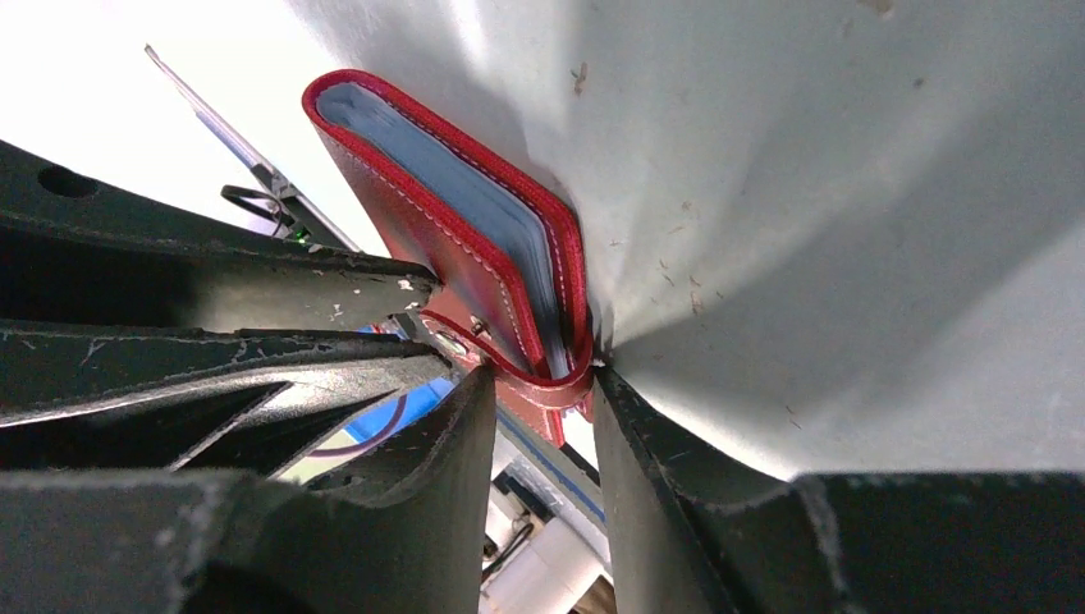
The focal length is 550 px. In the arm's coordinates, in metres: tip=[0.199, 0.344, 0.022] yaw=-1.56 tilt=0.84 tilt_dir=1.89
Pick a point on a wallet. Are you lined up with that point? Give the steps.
Wallet: pixel (468, 220)
Going straight down, the gripper lands at: (572, 348)
Error right in the image ≈ -0.017 m
Error up in the image ≈ 0.055 m
Image right, in the arm's axes = (cos(yaw), sin(yaw)) = (cos(-1.56), sin(-1.56)) = (0.011, -1.000)
Image up, in the arm's axes = (-sin(yaw), cos(yaw)) = (1.000, 0.011)
Move = error right × image right + error up × image up = -0.017 × (0.011, -1.000) + 0.055 × (1.000, 0.011) = (0.055, 0.018) m
New position = tip + move = (0.199, 0.344) + (0.055, 0.018) = (0.254, 0.362) m
Length of the move = √(0.055² + 0.018²) = 0.058 m
Lined up (within 0.02 m)? 0.058 ≥ 0.02, so no
